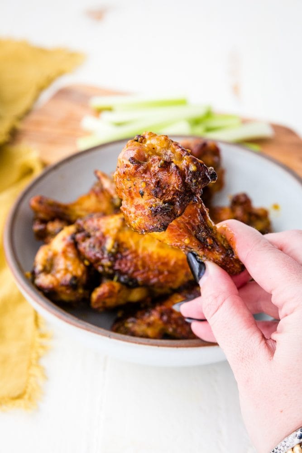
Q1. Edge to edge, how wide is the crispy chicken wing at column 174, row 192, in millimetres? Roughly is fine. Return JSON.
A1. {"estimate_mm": 47}

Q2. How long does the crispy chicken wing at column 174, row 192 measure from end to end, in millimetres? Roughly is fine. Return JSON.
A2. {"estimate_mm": 79}

